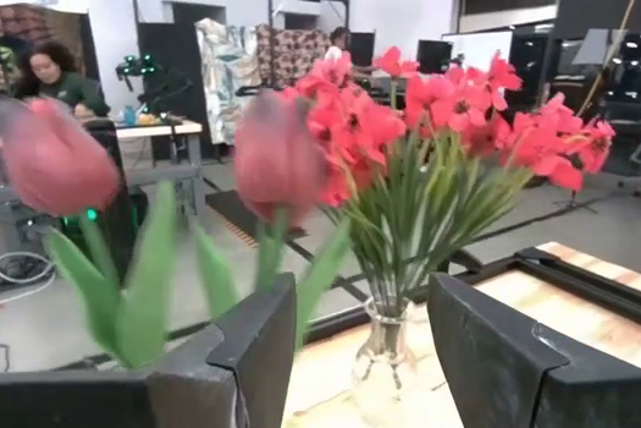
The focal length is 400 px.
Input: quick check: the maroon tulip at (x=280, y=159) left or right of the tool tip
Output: left
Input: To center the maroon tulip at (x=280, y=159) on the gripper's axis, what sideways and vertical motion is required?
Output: left by 28 mm and up by 27 mm
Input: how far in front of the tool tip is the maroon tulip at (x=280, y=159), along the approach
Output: about 53 mm
